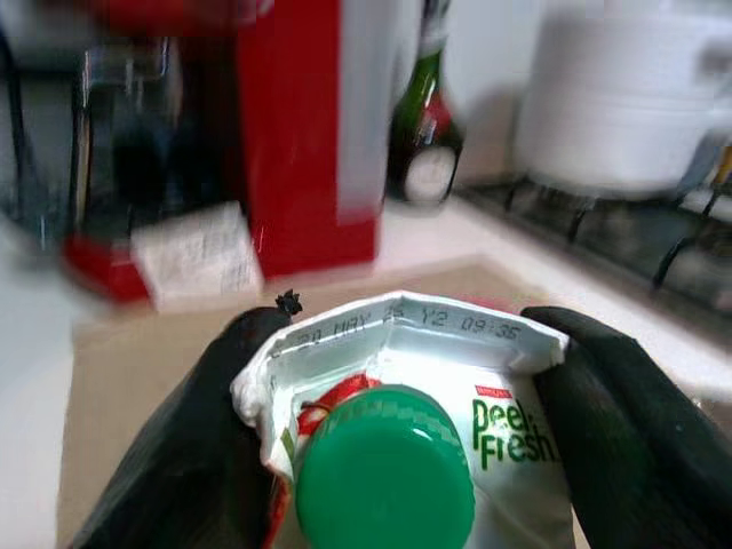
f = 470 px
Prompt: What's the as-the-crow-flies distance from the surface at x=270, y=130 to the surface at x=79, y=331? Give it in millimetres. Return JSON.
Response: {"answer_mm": 170}

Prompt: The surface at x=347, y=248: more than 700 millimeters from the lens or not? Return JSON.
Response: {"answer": false}

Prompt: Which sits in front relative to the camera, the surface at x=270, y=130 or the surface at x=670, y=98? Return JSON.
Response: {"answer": "surface at x=270, y=130"}

